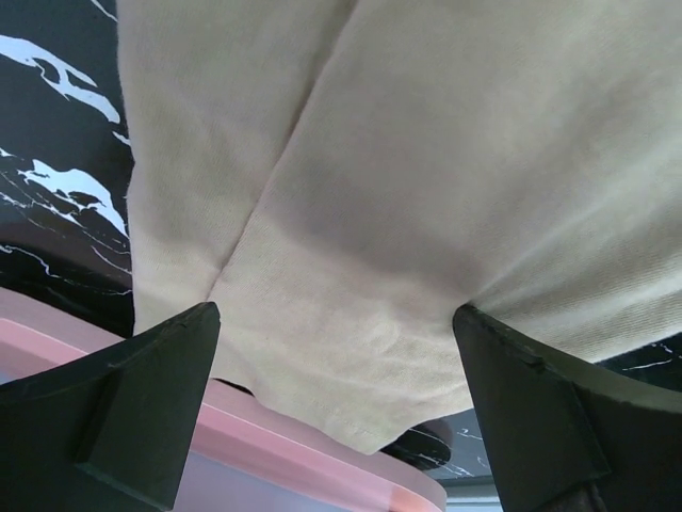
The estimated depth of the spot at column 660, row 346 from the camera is 137mm.
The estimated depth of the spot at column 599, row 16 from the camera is 72mm.
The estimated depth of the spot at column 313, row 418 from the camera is 240mm.
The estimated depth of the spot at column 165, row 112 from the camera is 116mm.
